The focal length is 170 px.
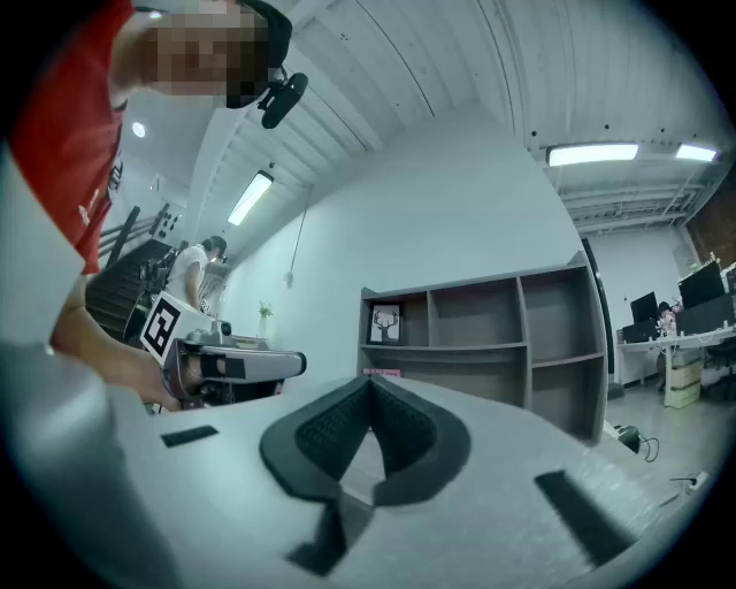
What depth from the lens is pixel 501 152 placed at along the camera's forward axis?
0.71 m

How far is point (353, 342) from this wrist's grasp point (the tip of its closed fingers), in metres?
0.89

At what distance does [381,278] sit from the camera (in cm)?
97.5

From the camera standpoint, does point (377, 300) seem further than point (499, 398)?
Yes

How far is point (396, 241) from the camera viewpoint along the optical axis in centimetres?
99.0

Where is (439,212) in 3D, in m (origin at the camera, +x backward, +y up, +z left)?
(-0.868, 0.434, -0.394)

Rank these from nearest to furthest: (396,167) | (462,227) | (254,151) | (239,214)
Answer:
(462,227) → (396,167) → (254,151) → (239,214)

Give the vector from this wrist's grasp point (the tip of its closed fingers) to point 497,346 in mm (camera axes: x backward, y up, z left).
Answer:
(-331, -115, -395)

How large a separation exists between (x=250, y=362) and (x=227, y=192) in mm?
3265

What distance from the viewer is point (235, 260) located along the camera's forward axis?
3.77 metres

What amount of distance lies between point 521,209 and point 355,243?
99.3 cm

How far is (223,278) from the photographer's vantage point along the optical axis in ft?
13.39

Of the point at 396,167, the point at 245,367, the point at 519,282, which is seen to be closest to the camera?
the point at 245,367

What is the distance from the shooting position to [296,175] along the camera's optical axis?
196.5cm

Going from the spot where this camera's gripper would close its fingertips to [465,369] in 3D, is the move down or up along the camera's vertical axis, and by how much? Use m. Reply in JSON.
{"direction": "down", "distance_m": 0.249}

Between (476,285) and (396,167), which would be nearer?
(476,285)

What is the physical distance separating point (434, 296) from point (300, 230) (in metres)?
1.68

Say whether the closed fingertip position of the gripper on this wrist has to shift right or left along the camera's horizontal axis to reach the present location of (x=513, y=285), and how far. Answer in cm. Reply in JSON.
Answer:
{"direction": "right", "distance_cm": 51.7}

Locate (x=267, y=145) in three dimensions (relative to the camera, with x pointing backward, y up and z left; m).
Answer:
(-1.513, 1.721, 1.194)

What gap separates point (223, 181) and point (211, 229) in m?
1.51

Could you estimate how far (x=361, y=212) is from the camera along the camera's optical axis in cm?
126.5

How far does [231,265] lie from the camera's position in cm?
389.1

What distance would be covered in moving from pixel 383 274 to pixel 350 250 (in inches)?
14.68

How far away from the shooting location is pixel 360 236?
1189 mm

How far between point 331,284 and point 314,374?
2.066ft

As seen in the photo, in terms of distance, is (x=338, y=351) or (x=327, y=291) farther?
(x=327, y=291)

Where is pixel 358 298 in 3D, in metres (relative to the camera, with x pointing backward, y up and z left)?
(-1.031, -0.045, 0.061)
